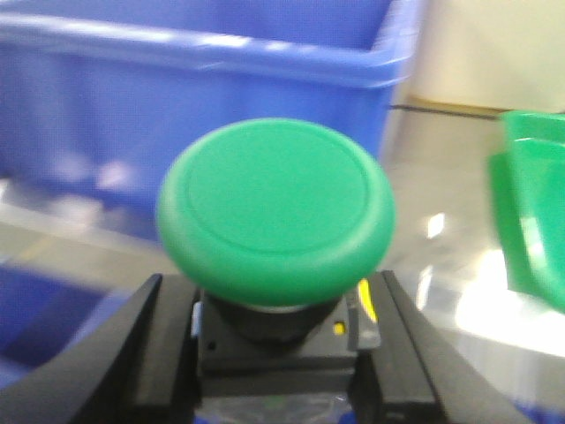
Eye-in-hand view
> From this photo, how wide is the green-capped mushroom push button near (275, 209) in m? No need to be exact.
It measures about 0.04 m.
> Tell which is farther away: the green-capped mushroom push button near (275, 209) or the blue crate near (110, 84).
The blue crate lies farther out.
